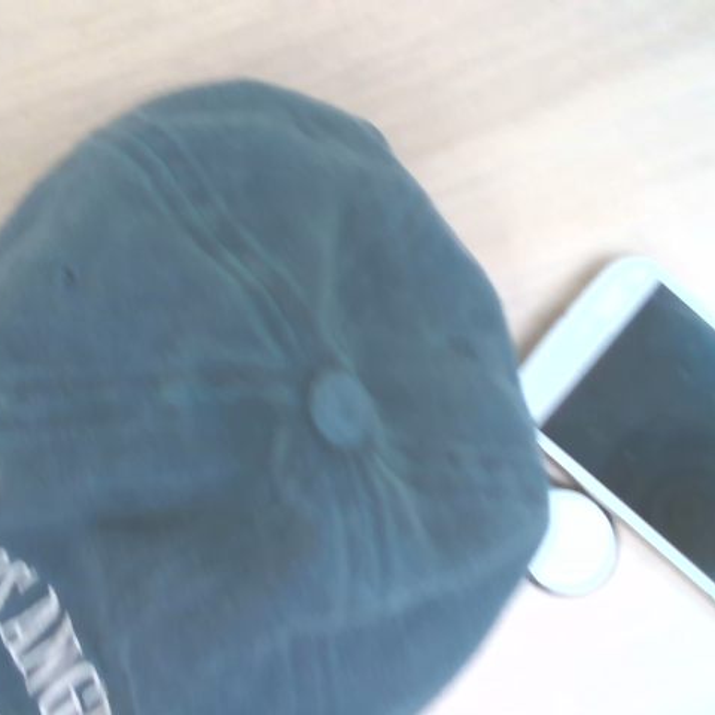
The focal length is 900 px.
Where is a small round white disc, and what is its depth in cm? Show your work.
Position in the image: (574, 545)
Edges: (562, 597), (591, 499)
Apparent span = √((591 − 562)² + (597 − 499)²) = 102 px
Physical span ≈ 3.3 cm
Depth = focal length × physical span ÷ apparent span = 900 × 3.3 ÷ 102 = 29.1 cm
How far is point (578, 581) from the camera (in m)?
0.293
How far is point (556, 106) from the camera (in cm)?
31.3
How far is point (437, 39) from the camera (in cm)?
31.5
